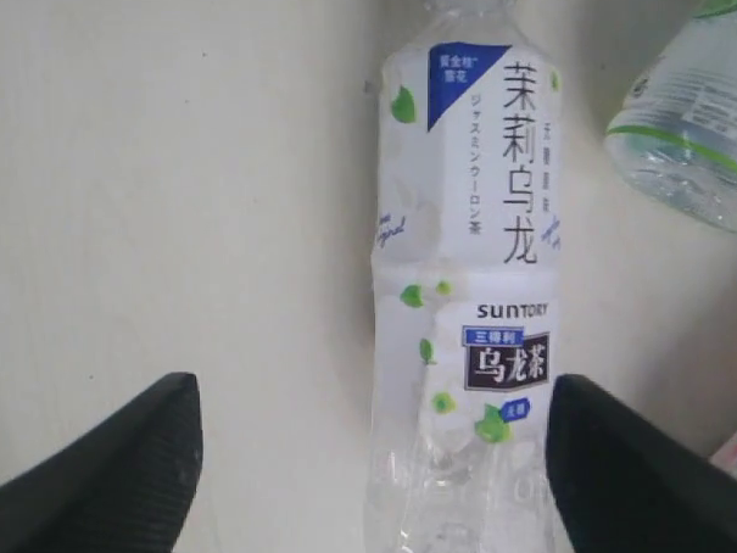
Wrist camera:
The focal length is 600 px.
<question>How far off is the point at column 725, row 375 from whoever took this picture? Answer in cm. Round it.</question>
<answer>26 centimeters.</answer>
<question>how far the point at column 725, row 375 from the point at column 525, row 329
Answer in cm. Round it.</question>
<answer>13 centimeters.</answer>
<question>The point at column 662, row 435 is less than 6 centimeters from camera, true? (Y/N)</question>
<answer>N.</answer>
